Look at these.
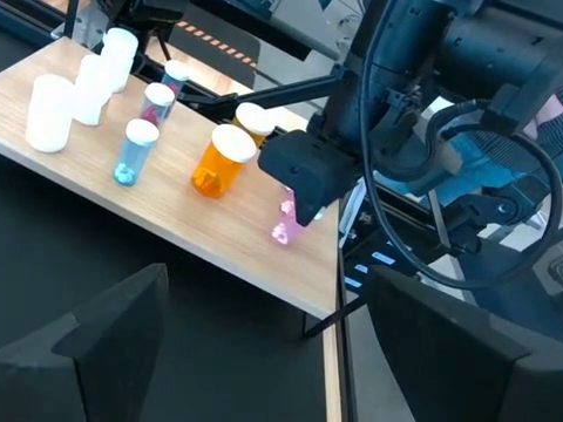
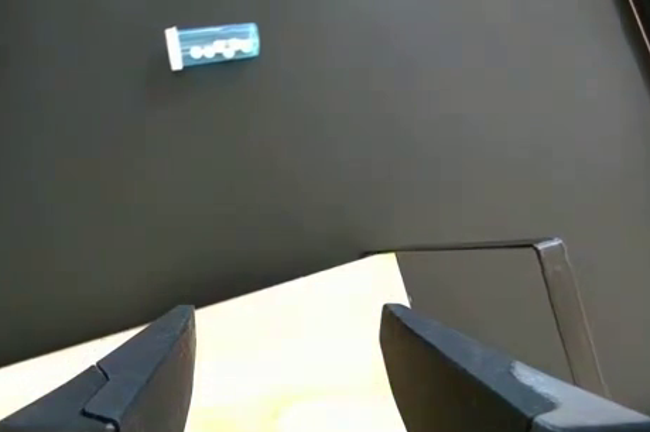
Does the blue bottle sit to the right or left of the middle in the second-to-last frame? left
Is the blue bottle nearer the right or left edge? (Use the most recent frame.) left
